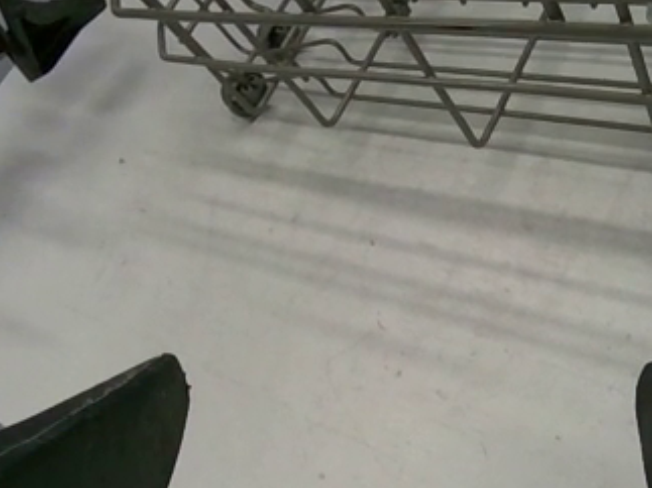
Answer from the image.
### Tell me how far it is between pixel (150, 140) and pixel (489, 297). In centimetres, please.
Approx. 34.2 centimetres.

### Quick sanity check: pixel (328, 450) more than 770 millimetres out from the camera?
No.

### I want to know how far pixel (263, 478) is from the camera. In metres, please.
Approx. 0.426 metres.

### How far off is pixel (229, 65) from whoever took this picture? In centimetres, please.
Approx. 50.9 centimetres.

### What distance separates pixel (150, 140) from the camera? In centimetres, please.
Approx. 64.7 centimetres.

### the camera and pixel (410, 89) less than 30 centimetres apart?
No.

